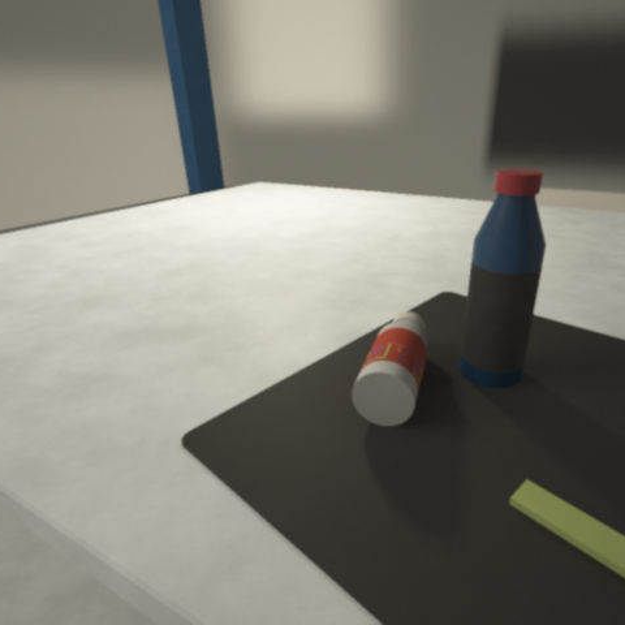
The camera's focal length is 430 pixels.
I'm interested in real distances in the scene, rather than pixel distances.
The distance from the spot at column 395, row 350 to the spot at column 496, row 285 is 3.4 inches.
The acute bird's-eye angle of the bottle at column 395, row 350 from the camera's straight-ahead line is 22°.
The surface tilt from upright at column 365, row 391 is 0°.
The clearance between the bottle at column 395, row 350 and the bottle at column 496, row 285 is 1.1 inches.
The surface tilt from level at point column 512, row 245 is 70°.
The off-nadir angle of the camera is 65°.
